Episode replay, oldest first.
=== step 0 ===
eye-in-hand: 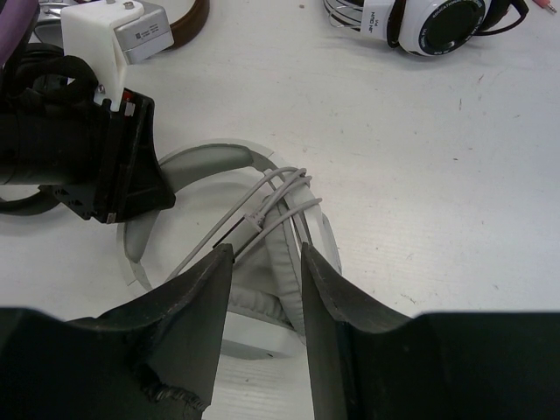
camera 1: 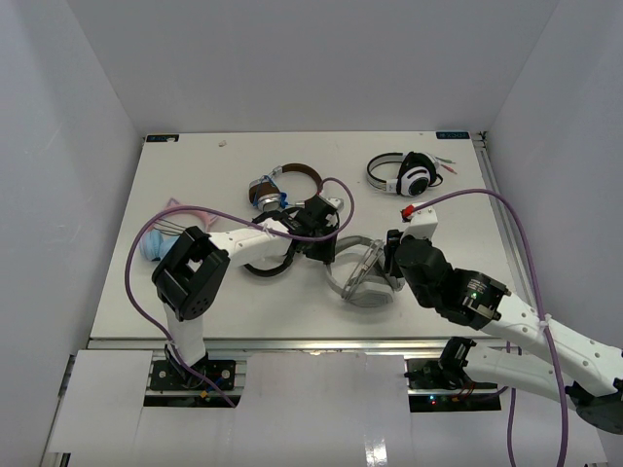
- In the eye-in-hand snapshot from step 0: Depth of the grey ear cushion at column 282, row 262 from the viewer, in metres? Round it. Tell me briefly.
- Roughly 0.24 m.
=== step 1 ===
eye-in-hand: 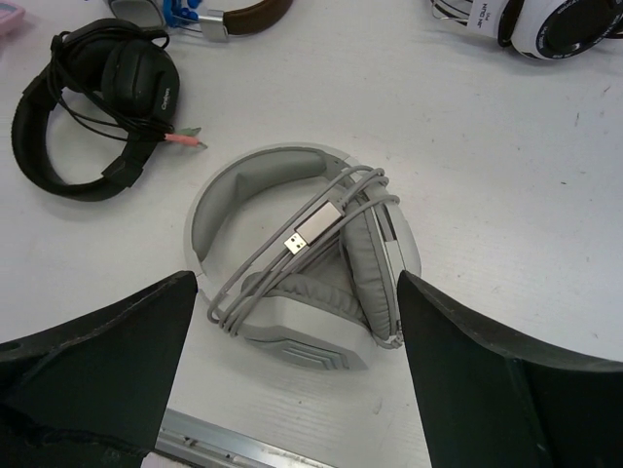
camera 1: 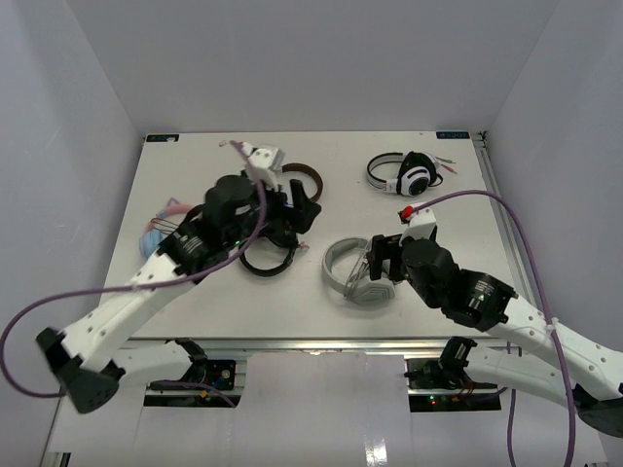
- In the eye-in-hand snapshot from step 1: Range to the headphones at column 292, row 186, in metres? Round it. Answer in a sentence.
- The camera is 0.38 m from the headphones at column 292, row 186.
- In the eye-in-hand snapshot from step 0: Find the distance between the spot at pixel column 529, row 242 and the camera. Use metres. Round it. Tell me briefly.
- 0.35 m.
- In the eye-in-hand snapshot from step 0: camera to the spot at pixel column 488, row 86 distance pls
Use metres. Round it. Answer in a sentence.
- It's 0.39 m away.
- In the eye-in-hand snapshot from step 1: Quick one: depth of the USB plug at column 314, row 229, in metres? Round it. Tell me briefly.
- Close to 0.27 m.
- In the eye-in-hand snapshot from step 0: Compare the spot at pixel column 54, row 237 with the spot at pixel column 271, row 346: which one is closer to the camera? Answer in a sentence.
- The spot at pixel column 271, row 346 is the nearer one.
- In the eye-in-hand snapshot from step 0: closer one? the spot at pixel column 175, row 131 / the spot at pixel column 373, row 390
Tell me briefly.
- The spot at pixel column 373, row 390, I think.
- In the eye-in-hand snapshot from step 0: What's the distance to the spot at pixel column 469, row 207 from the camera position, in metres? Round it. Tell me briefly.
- 0.36 m from the camera.
